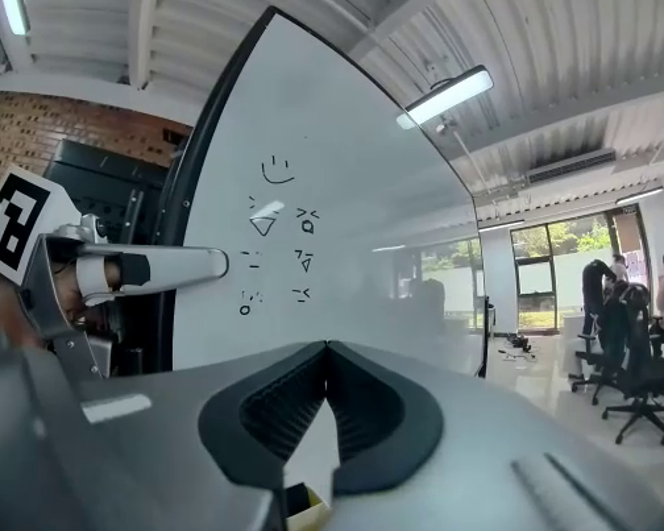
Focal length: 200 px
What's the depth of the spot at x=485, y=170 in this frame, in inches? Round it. 81 in.
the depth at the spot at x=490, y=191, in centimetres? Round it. 239 cm.
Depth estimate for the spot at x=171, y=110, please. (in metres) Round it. 1.05 m.
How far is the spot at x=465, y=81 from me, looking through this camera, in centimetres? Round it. 74 cm.
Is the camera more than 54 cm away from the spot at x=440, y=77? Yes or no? Yes.
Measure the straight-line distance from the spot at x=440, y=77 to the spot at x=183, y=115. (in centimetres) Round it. 206 cm.
